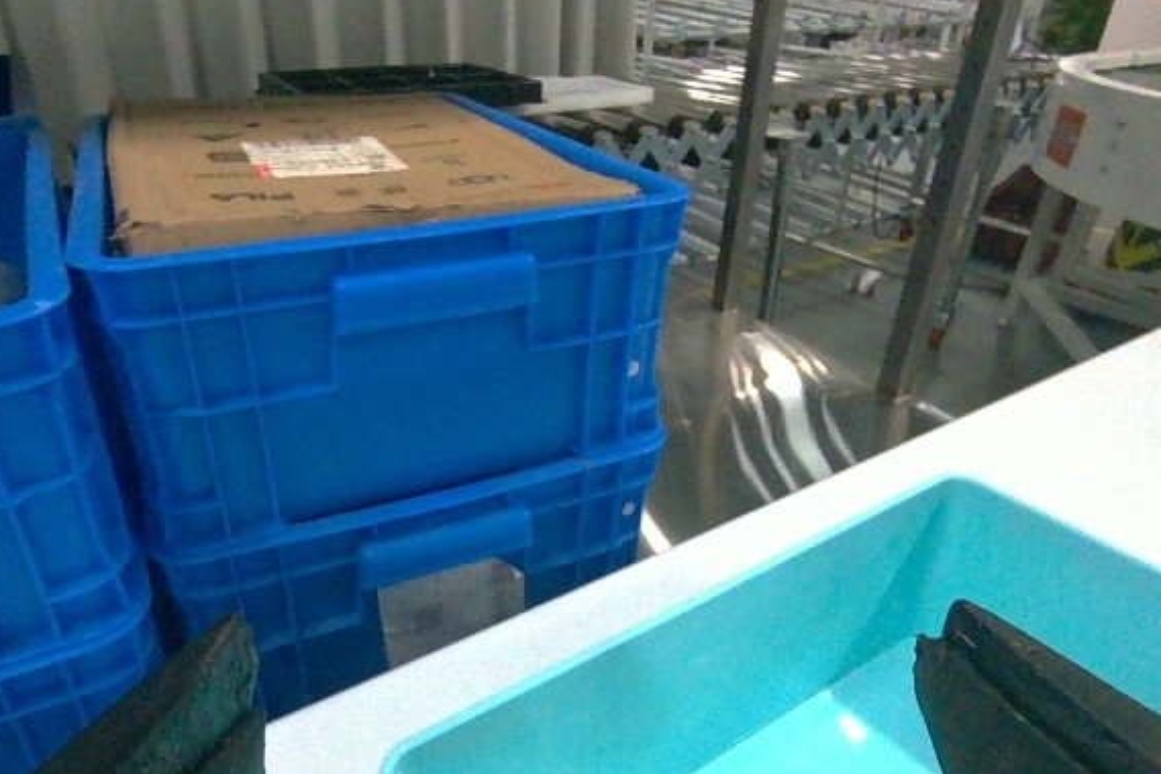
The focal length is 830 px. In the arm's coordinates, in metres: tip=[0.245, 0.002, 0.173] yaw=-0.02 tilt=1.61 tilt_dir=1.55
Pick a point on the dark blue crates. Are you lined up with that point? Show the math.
Dark blue crates: at (364, 317)
Going straight down, the gripper lands: below the image
Offset right in the image: about -0.083 m
Offset up in the image: about 0.296 m
Image right, in the arm's axes = (cos(yaw), sin(yaw)) = (cos(-0.02), sin(-0.02)) = (1.000, -0.020)
Image up, in the arm's axes = (-sin(yaw), cos(yaw)) = (0.020, 1.000)
Move = offset right * image right + offset up * image up = -0.083 * (1.000, -0.020) + 0.296 * (0.020, 1.000) = (-0.077, 0.298) m
Target = tip + move = (0.245, 0.002) + (-0.077, 0.298) = (0.168, 0.300) m
Length of the move = sqrt((-0.077)^2 + 0.298^2) = 0.308 m
Lined up (within 0.02 m)? 0.308 >= 0.02, so no
